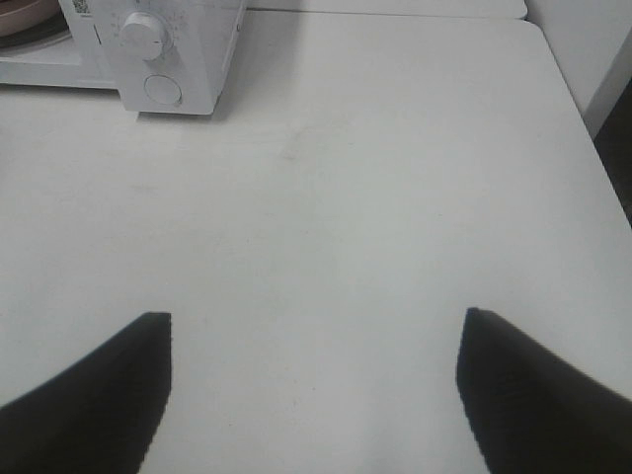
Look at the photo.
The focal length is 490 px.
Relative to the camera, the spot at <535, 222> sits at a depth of 45.3 cm.
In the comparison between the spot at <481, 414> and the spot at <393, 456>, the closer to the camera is the spot at <481, 414>.
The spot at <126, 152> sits 50.5 cm from the camera.
